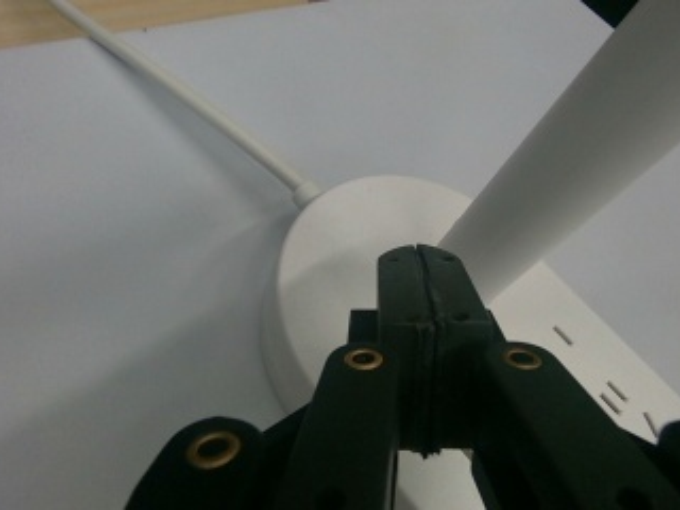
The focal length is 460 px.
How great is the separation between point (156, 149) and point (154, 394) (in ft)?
0.30

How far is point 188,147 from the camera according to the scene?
182mm

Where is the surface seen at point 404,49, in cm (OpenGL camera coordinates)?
(3.9, 12.1, -27.0)

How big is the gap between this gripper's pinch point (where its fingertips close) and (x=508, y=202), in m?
0.03

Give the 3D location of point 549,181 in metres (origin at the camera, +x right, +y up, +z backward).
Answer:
(0.041, 0.015, -0.088)

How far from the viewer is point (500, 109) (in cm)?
26.8

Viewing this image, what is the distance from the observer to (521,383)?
0.210 ft

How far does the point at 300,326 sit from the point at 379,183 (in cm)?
6.1

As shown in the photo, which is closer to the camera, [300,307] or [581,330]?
[300,307]

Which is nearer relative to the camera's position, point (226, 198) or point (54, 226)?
point (54, 226)

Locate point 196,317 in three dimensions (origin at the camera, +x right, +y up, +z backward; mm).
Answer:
(-45, -20, -147)

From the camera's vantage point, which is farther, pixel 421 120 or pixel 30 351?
pixel 421 120

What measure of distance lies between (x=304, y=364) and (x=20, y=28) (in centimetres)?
20.9

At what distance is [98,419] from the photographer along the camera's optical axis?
12.5cm

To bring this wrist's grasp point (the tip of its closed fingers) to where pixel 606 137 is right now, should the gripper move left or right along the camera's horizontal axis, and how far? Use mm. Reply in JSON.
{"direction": "right", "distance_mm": 29}

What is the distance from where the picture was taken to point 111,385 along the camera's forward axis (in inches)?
5.13

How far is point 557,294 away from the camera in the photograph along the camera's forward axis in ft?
0.52

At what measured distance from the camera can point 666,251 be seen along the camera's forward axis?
0.806 feet

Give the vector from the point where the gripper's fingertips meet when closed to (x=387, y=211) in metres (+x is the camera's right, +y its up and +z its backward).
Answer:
(-0.001, 0.022, -0.041)

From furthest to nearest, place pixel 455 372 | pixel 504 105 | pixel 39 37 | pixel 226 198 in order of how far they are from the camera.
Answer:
pixel 504 105, pixel 39 37, pixel 226 198, pixel 455 372

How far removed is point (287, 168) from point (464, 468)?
11.5 centimetres

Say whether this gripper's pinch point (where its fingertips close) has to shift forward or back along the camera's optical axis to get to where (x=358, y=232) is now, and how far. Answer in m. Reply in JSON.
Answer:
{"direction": "forward", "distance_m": 0.033}

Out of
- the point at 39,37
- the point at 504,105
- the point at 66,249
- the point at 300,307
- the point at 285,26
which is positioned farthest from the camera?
the point at 504,105

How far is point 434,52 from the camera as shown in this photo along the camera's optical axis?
0.917ft

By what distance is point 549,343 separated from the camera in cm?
14.5

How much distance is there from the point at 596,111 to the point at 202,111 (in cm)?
14.6

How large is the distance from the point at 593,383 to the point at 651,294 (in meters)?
0.11
